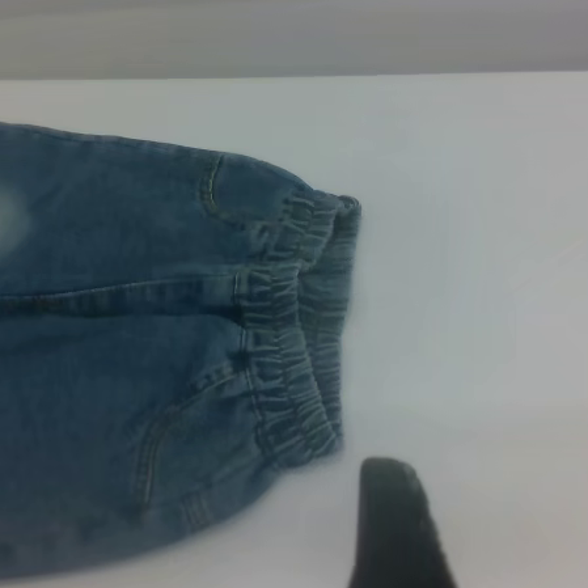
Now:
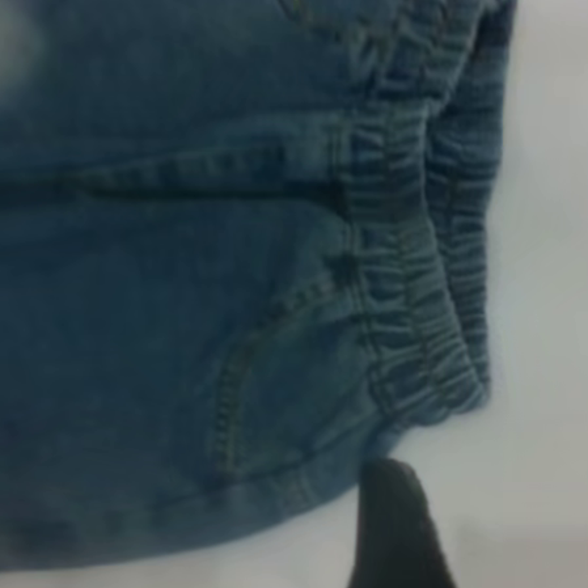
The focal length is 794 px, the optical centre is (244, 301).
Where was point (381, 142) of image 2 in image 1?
[269, 279]
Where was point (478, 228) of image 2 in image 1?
[335, 340]
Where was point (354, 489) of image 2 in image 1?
[241, 511]
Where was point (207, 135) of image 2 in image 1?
[147, 277]
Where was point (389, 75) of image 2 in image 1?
[276, 248]
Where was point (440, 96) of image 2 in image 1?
[310, 260]
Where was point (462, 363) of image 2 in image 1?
[322, 419]
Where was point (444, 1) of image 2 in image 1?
[312, 206]
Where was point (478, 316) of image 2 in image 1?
[335, 395]
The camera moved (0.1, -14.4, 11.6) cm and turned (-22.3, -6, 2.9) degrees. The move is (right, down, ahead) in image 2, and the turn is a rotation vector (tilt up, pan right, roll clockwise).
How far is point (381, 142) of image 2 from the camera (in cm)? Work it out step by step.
Same point in image 1: (269, 279)
Lens distortion: small
Without the rotation = (269, 279) rotated by (22.3, 6, -2.9) degrees = (350, -56)
Parallax in y = -56 - 142 = -198 px
Pixels from centre = -56 - 301 = -357 px
Depth = (focal length * move down - pixels from centre * move ahead) / parallax = (794 * (-14.4) - (-357) * 11.6) / (-198) = (-11433.6 - (-4141.2)) / (-198) = -7292.4 / (-198) = 36.8 cm
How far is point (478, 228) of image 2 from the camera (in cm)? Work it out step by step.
Same point in image 1: (335, 340)
Lens distortion: small
Without the rotation = (335, 340) rotated by (22.3, 6, -2.9) degrees = (424, 10)
Parallax in y = 10 - 228 = -218 px
Pixels from centre = 10 - 301 = -291 px
Depth = (focal length * move down - pixels from centre * move ahead) / parallax = (794 * (-14.4) - (-291) * 11.6) / (-218) = (-11433.6 - (-3375.6)) / (-218) = -8058 / (-218) = 37.0 cm
